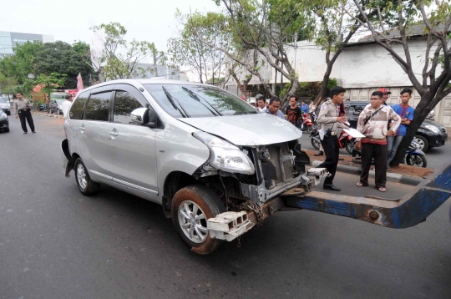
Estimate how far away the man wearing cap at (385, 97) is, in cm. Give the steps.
Edges: (382, 87), (387, 105)
Real size ≈ 32.9 cm
Apparent size = √((387 - 382)² + (105 - 87)²) = 19 px
Focal length ≈ 280 px
Distance = focal length × real size / apparent size = 280 × 32.9 / 19 = 484.8 cm
